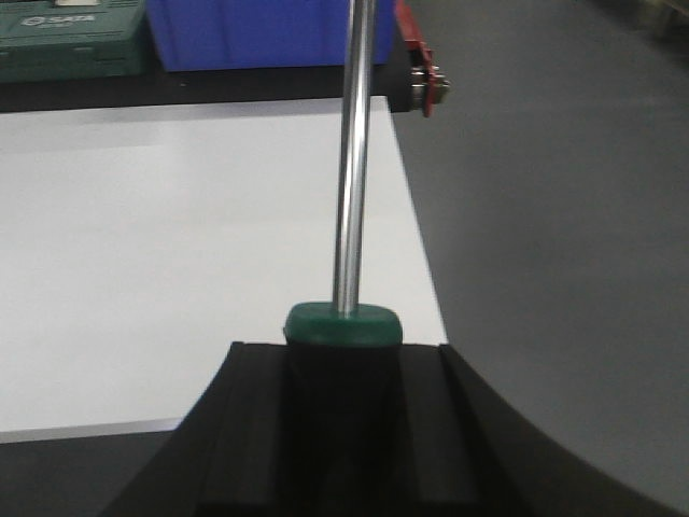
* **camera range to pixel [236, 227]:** 75.1 centimetres
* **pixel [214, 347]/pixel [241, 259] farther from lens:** Pixel [241, 259]
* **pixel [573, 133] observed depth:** 234.9 centimetres
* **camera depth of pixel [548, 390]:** 137.7 centimetres
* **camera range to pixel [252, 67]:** 104.2 centimetres
